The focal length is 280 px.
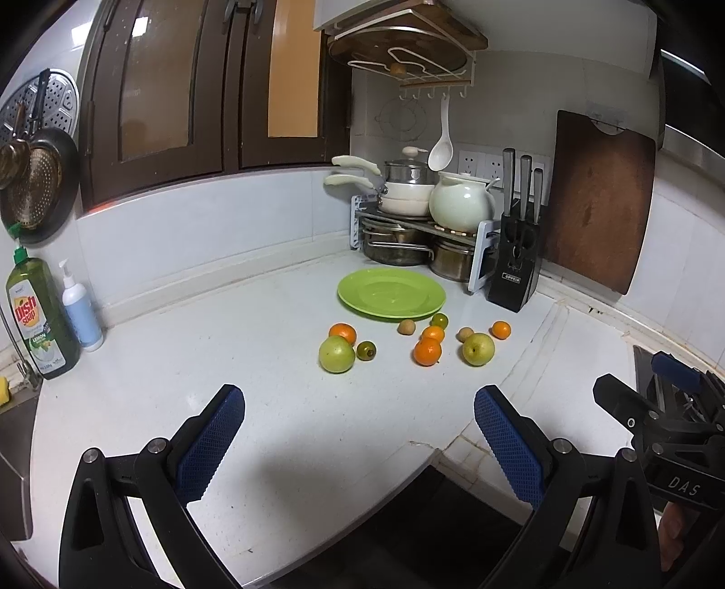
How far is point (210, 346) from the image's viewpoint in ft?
1.355

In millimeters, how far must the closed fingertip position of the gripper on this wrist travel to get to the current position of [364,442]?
189

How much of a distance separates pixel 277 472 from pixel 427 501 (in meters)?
0.166

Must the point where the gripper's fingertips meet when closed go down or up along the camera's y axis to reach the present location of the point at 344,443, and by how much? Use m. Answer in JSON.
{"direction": "down", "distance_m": 0.114}

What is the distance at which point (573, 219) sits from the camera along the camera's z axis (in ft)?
1.618

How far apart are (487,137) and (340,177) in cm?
42.5

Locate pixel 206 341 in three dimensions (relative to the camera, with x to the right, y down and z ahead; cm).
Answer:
(-26.0, 5.8, 42.2)

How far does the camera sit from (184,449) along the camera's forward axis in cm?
6.3

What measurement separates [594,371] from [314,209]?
75.9 centimetres

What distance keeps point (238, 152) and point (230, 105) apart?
5.19 inches

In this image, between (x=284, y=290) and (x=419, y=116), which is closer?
(x=284, y=290)

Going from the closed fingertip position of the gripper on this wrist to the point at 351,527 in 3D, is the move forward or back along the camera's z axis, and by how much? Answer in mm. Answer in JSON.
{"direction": "forward", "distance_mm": 71}

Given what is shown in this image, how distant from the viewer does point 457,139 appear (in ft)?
2.188

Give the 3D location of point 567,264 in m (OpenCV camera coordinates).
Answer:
(0.511, -0.106, 0.543)

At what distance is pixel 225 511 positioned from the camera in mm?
192

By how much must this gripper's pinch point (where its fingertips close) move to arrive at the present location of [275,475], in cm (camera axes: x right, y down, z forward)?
(-8.5, 13.6, 10.8)

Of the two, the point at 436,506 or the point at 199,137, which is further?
the point at 199,137

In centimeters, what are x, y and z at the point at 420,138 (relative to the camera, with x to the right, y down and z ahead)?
(17.4, -48.4, 68.1)

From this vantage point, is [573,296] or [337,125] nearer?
[573,296]

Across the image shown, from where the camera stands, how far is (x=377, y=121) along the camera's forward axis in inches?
27.30

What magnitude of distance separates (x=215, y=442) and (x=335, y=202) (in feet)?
2.506

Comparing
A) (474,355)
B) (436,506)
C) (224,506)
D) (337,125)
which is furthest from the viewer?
(337,125)

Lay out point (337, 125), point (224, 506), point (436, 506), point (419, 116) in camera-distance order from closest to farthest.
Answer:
point (224, 506) < point (436, 506) < point (419, 116) < point (337, 125)

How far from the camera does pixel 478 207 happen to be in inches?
20.92

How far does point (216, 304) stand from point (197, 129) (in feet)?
1.383

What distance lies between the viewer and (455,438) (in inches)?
11.16

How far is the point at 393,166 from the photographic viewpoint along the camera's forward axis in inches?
26.03
